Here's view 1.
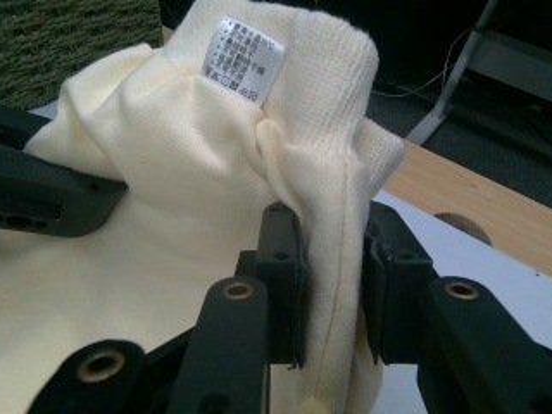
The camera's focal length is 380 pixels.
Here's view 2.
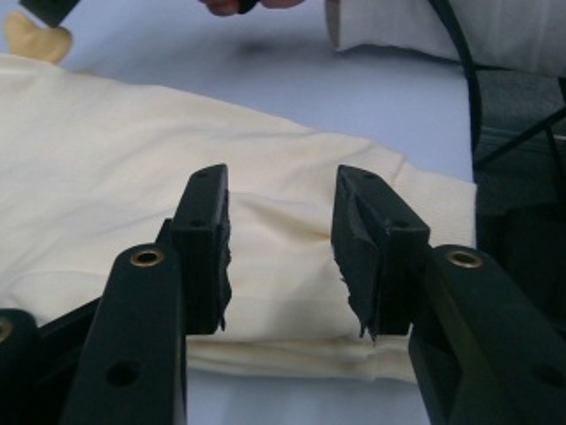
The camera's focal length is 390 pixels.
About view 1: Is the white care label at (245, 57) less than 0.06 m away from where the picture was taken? no
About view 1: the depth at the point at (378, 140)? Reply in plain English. The point at (378, 140) lies at roughly 0.086 m from the camera.
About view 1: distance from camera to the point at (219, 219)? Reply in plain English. The depth of the point at (219, 219) is 0.101 m.
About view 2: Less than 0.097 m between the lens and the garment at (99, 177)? no
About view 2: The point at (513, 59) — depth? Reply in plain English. The point at (513, 59) sits 0.280 m from the camera.
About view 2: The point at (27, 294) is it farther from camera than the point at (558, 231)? no
